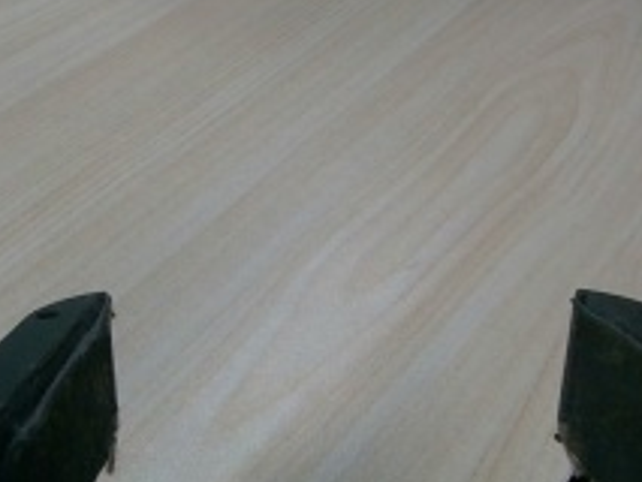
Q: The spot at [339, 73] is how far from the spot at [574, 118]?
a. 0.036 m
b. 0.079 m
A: b
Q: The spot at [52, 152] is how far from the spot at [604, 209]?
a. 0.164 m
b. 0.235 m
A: a
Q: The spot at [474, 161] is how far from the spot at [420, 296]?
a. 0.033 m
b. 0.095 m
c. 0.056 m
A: c
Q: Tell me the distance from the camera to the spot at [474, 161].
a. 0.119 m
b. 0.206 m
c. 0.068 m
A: b
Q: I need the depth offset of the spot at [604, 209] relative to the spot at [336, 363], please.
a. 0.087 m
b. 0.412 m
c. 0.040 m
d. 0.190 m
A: c
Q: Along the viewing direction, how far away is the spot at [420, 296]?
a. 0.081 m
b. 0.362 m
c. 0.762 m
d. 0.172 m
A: d
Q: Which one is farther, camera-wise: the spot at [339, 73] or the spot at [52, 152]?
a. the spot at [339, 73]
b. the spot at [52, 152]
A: a
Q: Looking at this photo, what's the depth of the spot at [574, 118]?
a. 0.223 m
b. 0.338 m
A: a
